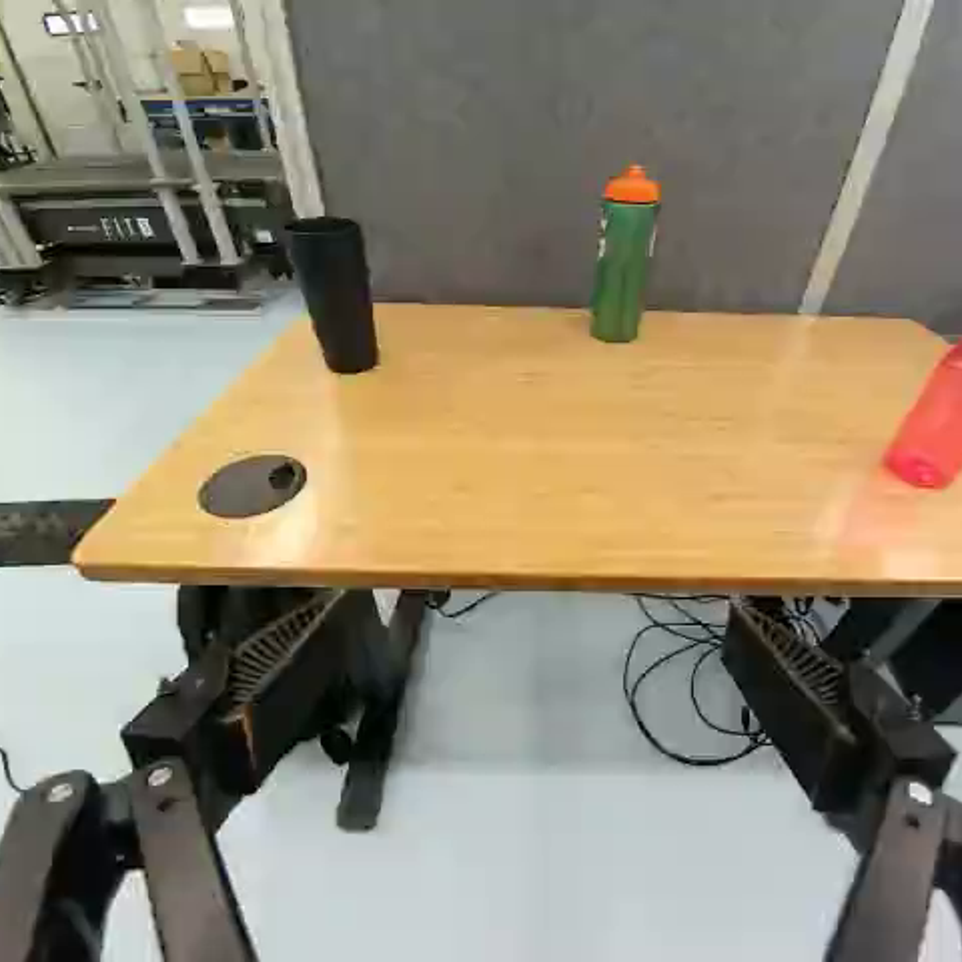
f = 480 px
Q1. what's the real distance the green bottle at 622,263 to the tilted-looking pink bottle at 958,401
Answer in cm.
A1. Just about 41.4cm.

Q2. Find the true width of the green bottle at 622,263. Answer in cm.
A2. roughly 7.0cm

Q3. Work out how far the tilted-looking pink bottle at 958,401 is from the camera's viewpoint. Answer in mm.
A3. Its depth is about 408mm.

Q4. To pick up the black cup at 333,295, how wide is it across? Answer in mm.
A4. Approximately 76mm.

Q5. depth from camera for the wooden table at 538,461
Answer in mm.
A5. Roughly 487mm.

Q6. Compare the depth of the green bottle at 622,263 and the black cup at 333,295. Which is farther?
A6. The green bottle is further.

